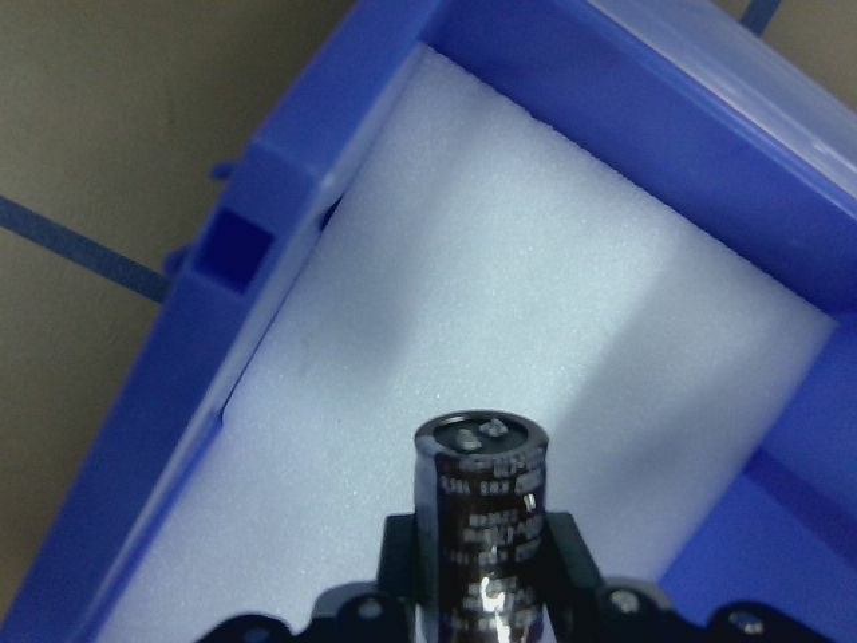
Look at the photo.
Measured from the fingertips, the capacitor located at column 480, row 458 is 0.047 meters away.
